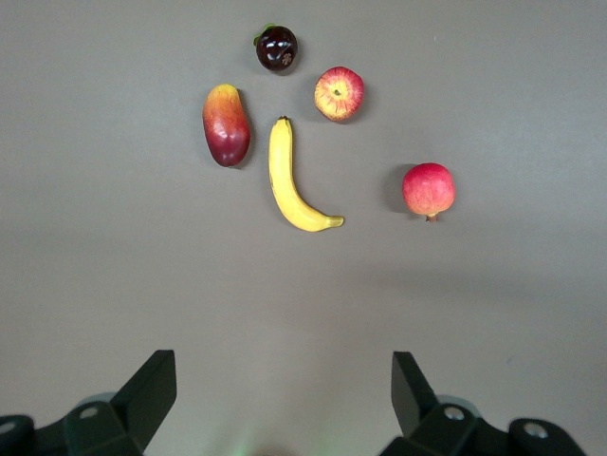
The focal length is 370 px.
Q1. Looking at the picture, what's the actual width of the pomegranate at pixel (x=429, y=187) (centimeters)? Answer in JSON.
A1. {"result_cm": 7.5}

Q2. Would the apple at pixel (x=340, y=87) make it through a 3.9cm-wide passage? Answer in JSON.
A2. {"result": false}

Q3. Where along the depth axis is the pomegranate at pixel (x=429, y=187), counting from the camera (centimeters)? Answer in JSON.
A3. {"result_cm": 51.8}

